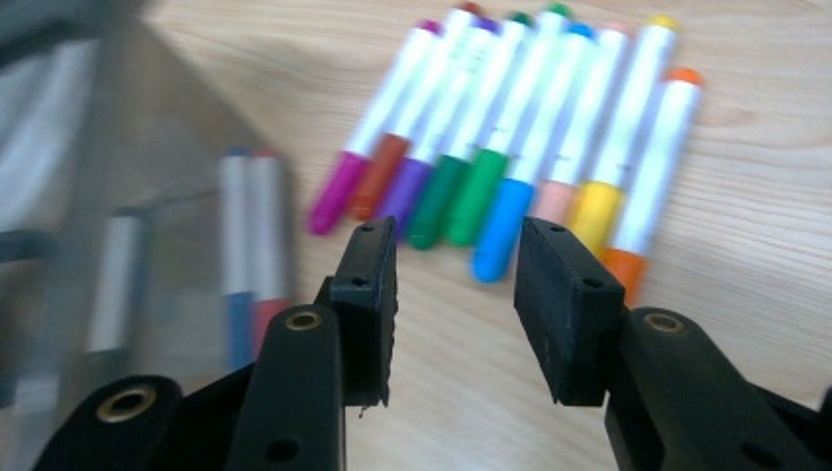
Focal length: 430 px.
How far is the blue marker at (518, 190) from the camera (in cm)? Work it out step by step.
Actual size ≈ 13.3 cm
Endpoints: (482, 281), (584, 26)
Size in pixels = √((584 − 482)² + (281 − 26)²) = 275 px
Distance = focal length × actual size / size in pixels = 430 × 13.3 / 275 = 20.8 cm
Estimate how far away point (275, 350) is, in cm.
6.2
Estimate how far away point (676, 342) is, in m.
0.064
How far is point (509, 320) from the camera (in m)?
0.191
